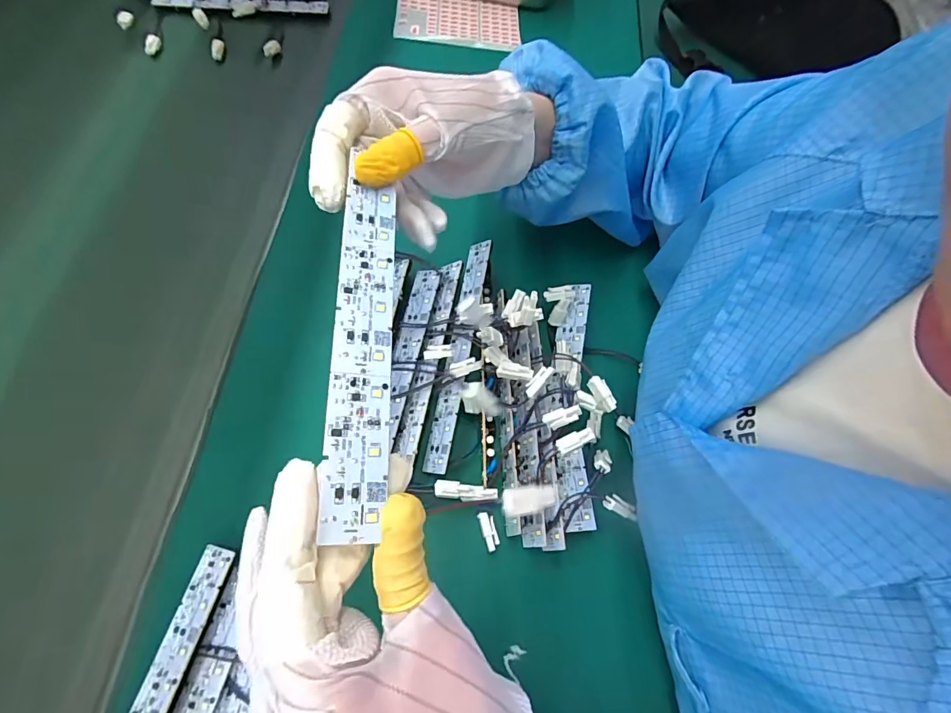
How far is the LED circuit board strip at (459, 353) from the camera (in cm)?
35.9
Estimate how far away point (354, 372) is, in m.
0.19
